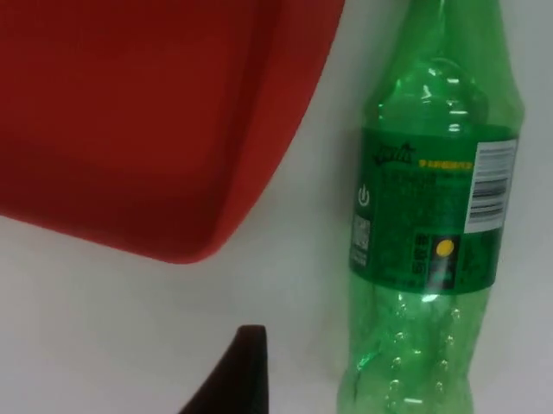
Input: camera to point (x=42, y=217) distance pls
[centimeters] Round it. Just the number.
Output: 26
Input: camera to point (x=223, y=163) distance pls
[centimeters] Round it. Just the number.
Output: 26
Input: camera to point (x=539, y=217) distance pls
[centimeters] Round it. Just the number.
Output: 25
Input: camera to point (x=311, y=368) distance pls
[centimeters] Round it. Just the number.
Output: 28
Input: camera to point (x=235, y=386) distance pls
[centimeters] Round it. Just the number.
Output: 9
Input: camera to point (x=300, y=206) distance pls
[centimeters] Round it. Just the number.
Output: 26
